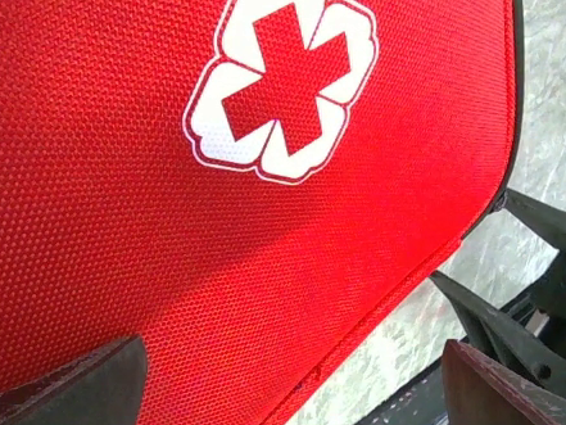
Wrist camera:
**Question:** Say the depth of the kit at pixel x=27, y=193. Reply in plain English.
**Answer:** 113 millimeters, roughly.

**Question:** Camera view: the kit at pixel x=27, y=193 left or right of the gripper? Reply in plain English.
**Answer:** Pretty sure it's left.

